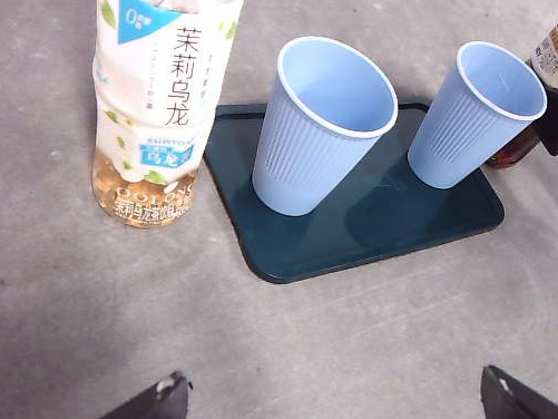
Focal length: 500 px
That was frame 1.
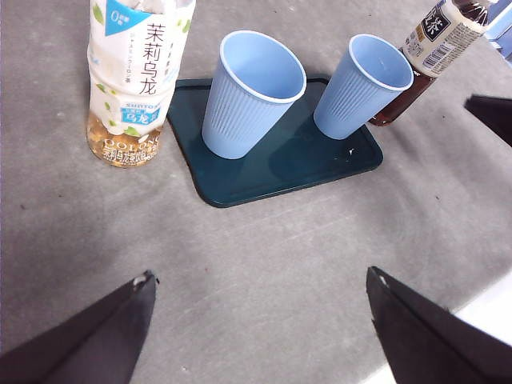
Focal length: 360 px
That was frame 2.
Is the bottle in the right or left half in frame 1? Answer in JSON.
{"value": "left"}

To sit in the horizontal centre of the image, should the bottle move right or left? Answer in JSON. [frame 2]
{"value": "left"}

